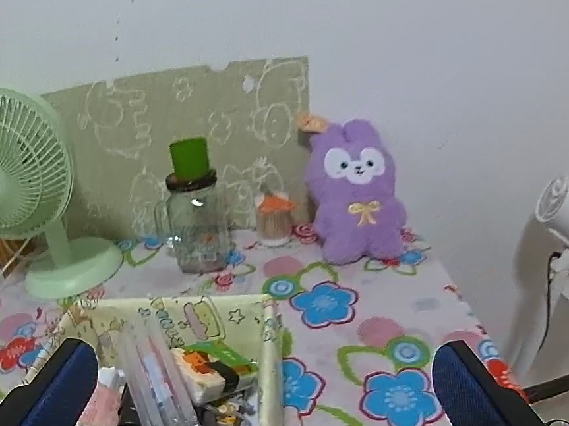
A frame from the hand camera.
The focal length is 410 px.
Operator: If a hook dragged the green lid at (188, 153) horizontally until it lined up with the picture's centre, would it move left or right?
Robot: Right.
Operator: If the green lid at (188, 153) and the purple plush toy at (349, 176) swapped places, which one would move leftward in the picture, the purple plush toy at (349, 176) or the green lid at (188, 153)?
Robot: The purple plush toy.
